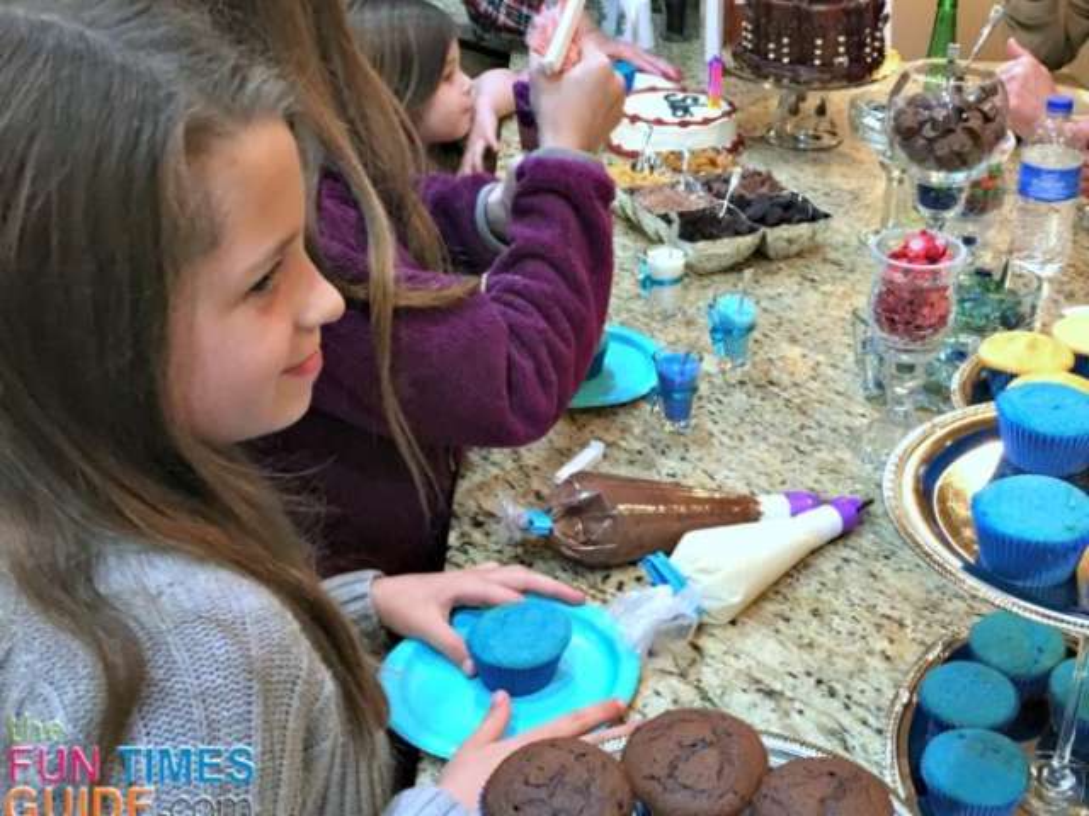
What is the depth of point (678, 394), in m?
1.314
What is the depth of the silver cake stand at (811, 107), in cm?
211.3
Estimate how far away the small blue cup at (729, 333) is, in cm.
142.4
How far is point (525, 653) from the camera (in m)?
0.985
